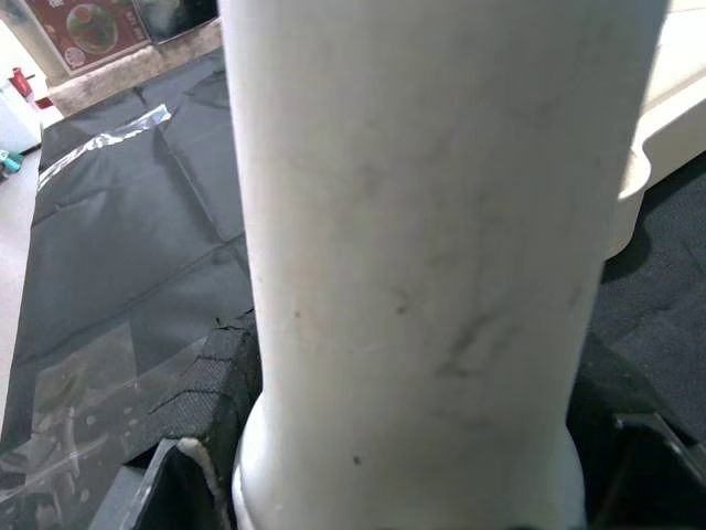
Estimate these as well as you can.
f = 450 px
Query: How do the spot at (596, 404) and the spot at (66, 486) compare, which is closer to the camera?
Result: spot at (596, 404)
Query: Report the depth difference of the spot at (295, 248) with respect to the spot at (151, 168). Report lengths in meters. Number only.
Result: -0.407
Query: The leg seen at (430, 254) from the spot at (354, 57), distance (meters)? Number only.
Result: 0.022
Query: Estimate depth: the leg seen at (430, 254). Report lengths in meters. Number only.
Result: 0.049
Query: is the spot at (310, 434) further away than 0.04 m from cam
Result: yes
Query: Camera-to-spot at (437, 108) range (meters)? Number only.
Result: 0.044
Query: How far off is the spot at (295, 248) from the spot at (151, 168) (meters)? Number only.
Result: 0.465
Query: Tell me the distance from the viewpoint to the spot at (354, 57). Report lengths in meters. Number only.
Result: 0.043
